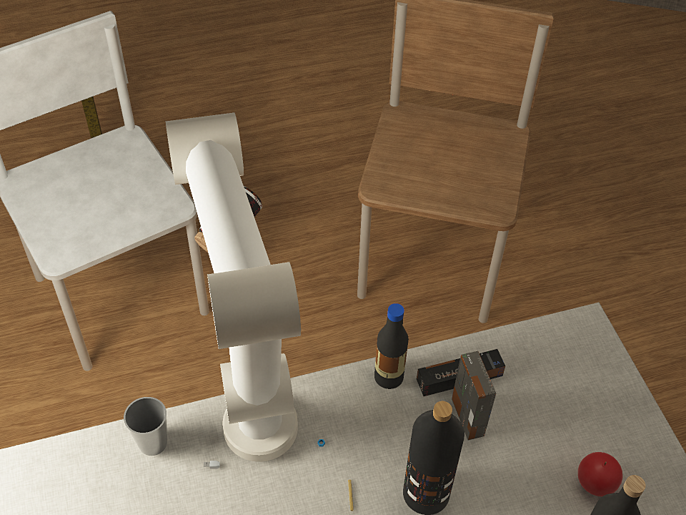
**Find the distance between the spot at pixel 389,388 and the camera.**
1.94 m.

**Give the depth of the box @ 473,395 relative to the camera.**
1.78 m.

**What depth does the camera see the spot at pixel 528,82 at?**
2.68 m.

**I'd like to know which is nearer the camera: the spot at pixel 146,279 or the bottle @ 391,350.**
The bottle @ 391,350.

